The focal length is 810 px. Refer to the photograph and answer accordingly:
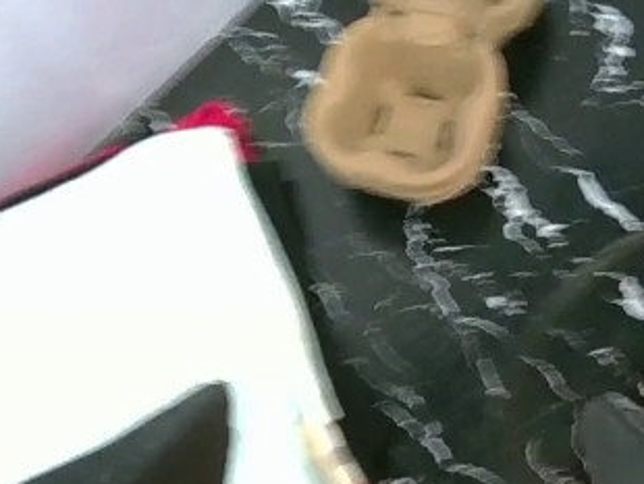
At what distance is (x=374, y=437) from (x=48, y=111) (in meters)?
0.295

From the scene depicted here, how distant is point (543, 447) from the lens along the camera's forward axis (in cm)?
45.6

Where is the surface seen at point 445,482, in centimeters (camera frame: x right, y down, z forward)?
(7.3, 14.2, 46.4)

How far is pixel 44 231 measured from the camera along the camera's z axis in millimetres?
510

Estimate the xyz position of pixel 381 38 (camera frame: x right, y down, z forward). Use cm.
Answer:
(3.7, -12.3, 50.2)

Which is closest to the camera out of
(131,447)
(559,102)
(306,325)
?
(131,447)

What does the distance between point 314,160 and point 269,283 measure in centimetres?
11.3

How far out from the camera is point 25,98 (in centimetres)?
53.1

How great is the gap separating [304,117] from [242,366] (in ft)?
0.619

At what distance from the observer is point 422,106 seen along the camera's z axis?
518 millimetres

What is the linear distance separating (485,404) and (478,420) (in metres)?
0.011

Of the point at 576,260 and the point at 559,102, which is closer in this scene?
the point at 576,260

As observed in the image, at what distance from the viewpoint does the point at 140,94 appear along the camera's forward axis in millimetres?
597

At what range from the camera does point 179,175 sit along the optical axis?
1.624ft

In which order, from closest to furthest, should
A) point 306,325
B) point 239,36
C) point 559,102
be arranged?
point 306,325
point 559,102
point 239,36

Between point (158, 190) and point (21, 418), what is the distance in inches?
6.23

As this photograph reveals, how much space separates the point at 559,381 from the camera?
46.7 cm

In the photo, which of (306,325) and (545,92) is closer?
(306,325)

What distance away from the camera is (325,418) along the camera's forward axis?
452 millimetres

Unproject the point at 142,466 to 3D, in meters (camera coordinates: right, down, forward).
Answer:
(-0.022, 0.028, 0.103)

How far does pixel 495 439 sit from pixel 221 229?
20.3cm

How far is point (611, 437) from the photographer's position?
5.08 inches

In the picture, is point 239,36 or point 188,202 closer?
point 188,202
